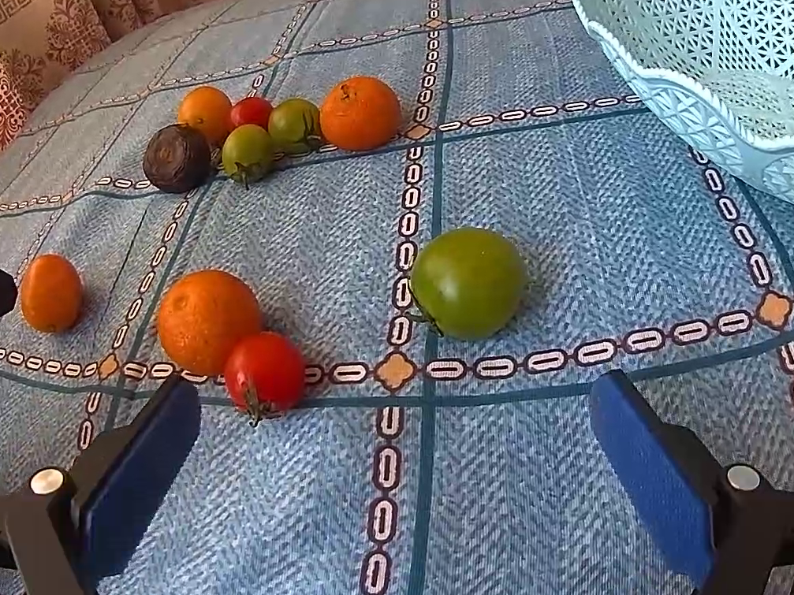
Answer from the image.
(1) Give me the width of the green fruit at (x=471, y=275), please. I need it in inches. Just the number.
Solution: 1.3
